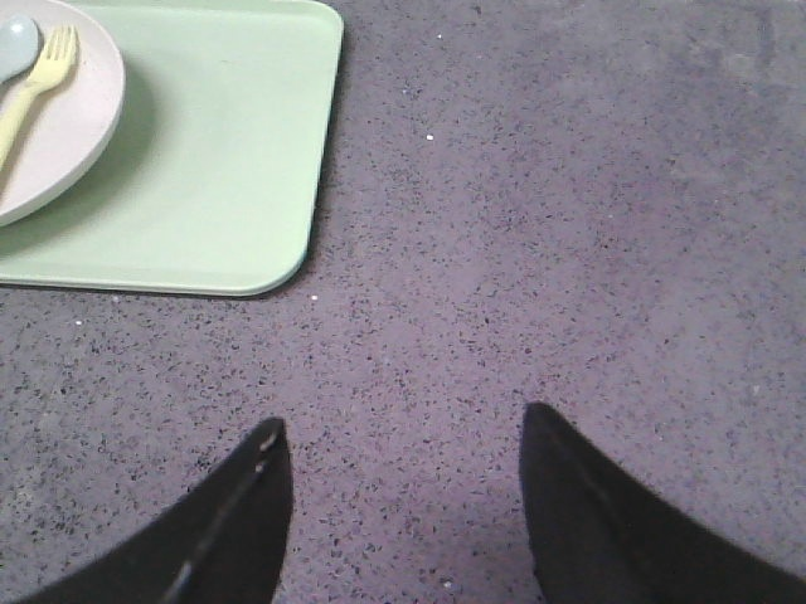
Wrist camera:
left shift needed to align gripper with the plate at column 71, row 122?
yes
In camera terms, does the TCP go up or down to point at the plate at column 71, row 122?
up
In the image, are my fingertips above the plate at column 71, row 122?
no
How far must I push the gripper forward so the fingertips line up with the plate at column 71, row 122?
0.321 m
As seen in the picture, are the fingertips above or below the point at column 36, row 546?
above
